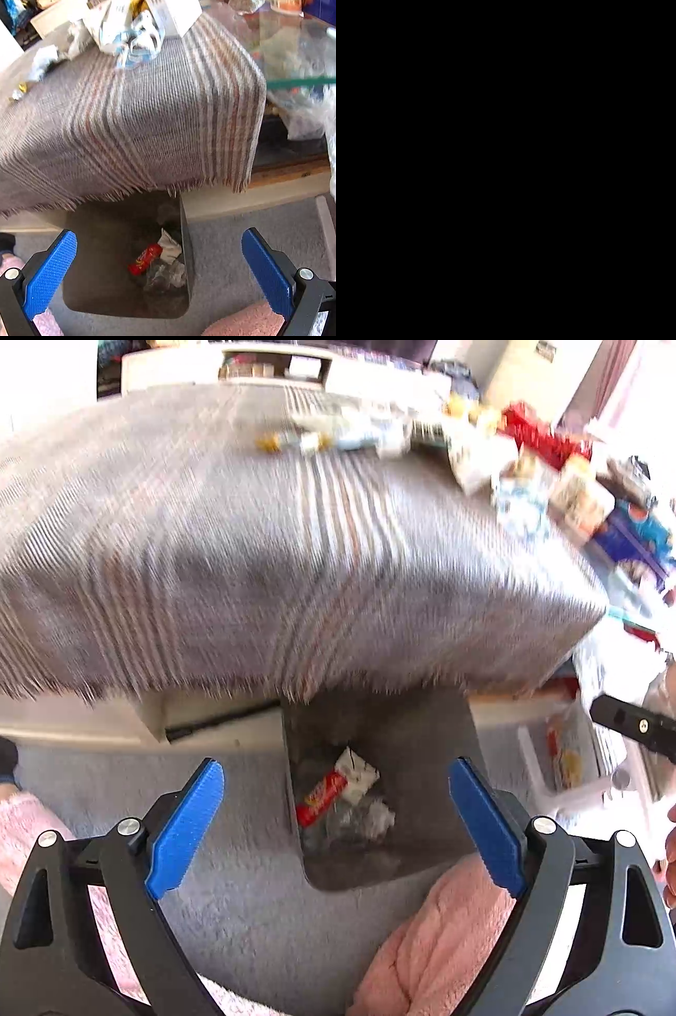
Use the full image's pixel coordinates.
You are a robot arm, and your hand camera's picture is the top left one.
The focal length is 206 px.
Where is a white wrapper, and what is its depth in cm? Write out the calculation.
Pixel: (169, 244)
Endpoints: (158, 240), (176, 258)
Apparent size = √((176 − 158)² + (258 − 240)²) = 25 px
Actual size ≈ 5.8 cm
Depth = focal length × actual size / apparent size = 206 × 5.8 / 25 = 47.8 cm
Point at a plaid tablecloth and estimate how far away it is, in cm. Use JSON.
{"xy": [104, 122], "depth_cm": 15.9}
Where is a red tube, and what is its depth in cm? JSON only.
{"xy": [145, 258], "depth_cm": 44.8}
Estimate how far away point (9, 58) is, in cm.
87.4
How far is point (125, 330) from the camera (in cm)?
39.2
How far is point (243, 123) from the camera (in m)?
0.159
